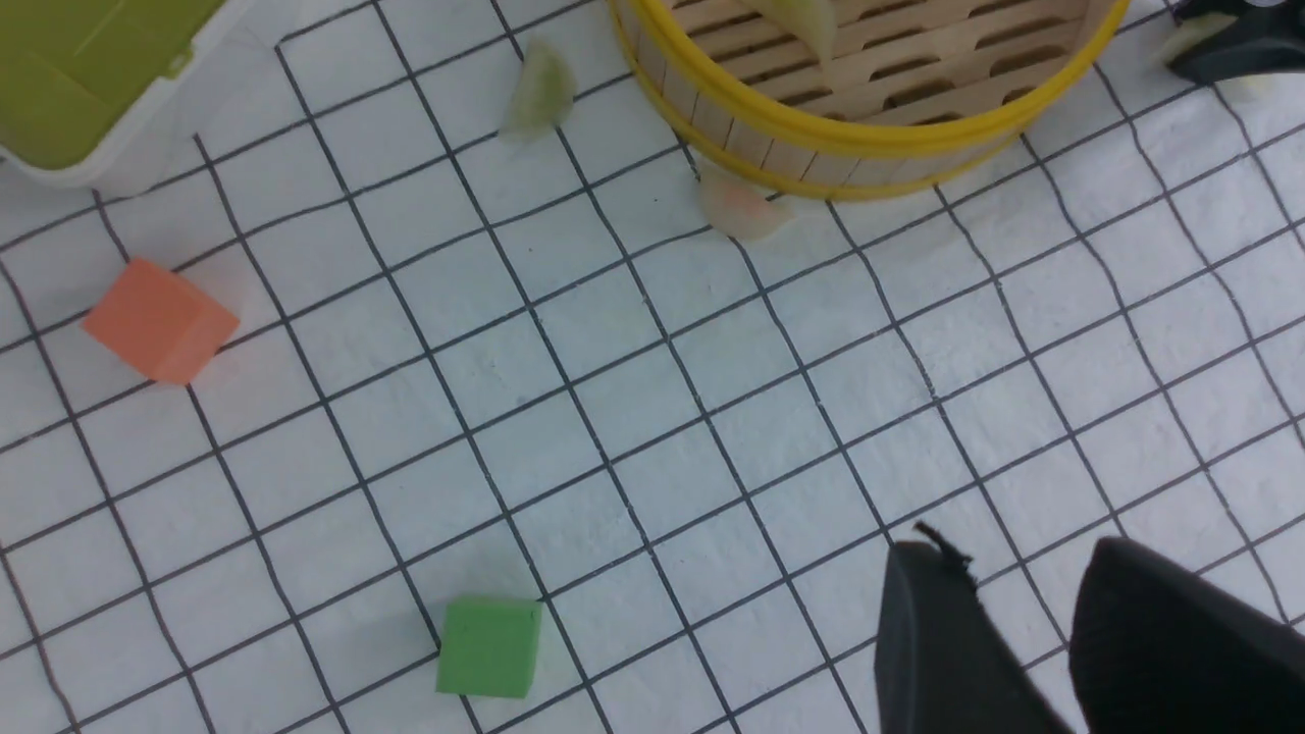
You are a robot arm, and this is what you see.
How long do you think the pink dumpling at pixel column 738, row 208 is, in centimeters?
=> From one end to the other, the pink dumpling at pixel column 738, row 208 is roughly 4.1 cm.
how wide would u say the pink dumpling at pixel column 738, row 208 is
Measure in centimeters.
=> The width across the pink dumpling at pixel column 738, row 208 works out to 2.5 cm.
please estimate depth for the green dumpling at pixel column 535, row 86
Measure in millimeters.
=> The camera sees the green dumpling at pixel column 535, row 86 at a depth of 419 mm.
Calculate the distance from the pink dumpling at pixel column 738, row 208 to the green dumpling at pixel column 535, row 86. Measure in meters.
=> The real-world distance between the pink dumpling at pixel column 738, row 208 and the green dumpling at pixel column 535, row 86 is approximately 0.108 m.
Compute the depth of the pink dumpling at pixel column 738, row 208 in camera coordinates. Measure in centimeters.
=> The pink dumpling at pixel column 738, row 208 appears at a camera distance of 41.4 cm.
